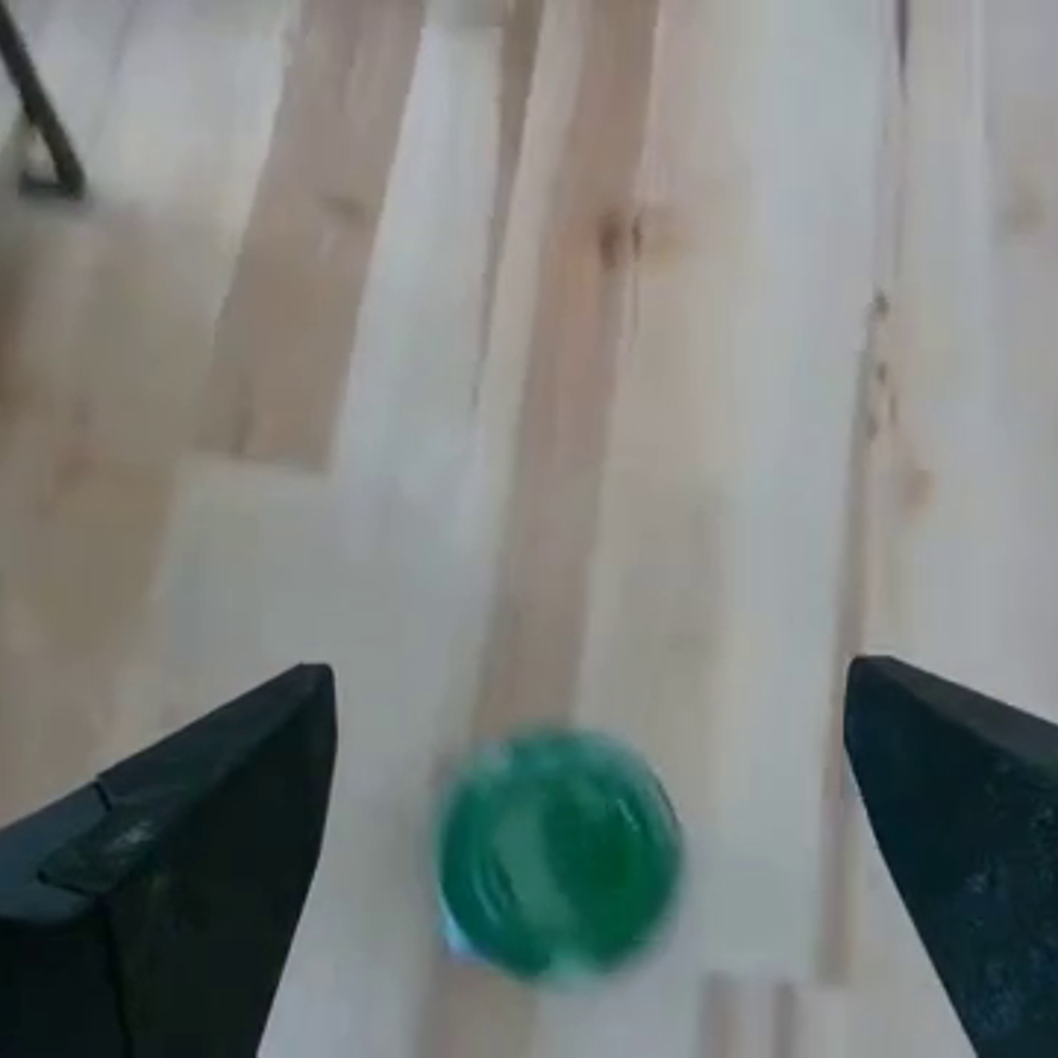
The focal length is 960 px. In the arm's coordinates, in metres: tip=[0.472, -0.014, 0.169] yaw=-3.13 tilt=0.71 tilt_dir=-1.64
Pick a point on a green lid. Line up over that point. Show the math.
Green lid: at (556, 856)
Going straight down, the gripper lands at: (532, 770)
Error right in the image ≈ 0.005 m
Error up in the image ≈ -0.014 m
Image right, in the arm's axes = (cos(yaw), sin(yaw)) = (cos(-3.13), sin(-3.13)) = (-1.000, -0.012)
Image up, in the arm's axes = (-sin(yaw), cos(yaw)) = (0.012, -1.000)
Move = error right × image right + error up × image up = 0.005 × (-1.000, -0.012) + (-0.014) × (0.012, -1.000) = (-0.005, 0.014) m
New position = tip + move = (0.472, -0.014) + (-0.005, 0.014) = (0.467, 0.000) m
Length of the move = √((-0.005)² + 0.014²) = 0.015 m
Lined up to begin with (within 0.02 m)? 0.015 < 0.02, so yes
